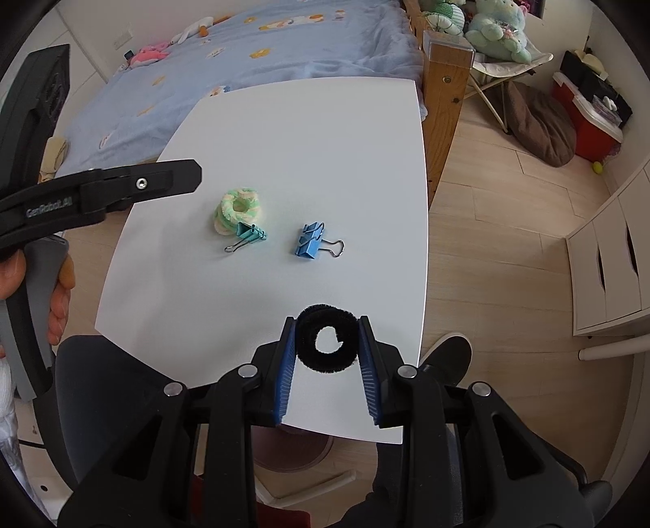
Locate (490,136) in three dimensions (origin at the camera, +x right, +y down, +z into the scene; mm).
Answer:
(694, -532, 777)

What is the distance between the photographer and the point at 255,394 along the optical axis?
0.07 metres

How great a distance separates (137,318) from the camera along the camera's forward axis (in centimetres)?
19.6

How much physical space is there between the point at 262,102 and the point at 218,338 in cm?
28.9

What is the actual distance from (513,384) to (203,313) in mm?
765

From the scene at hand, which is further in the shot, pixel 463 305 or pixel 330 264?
pixel 463 305

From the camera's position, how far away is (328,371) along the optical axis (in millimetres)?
115

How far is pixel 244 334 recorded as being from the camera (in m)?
0.17

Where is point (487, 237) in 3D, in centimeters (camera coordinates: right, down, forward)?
(50.0, -8.0, 64.9)

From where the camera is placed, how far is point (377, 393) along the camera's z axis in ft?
0.24

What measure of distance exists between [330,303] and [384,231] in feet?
0.22

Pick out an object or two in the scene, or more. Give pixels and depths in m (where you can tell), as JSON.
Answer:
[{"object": "round bin", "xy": [293, 451], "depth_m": 0.438}, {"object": "black fuzzy hair tie", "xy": [327, 343]}]

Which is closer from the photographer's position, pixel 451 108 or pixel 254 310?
pixel 254 310

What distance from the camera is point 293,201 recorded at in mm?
207

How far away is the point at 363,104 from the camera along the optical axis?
0.24 m

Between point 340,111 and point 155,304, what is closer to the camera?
point 155,304

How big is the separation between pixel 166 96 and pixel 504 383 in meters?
1.30

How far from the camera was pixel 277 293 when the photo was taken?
0.594 feet
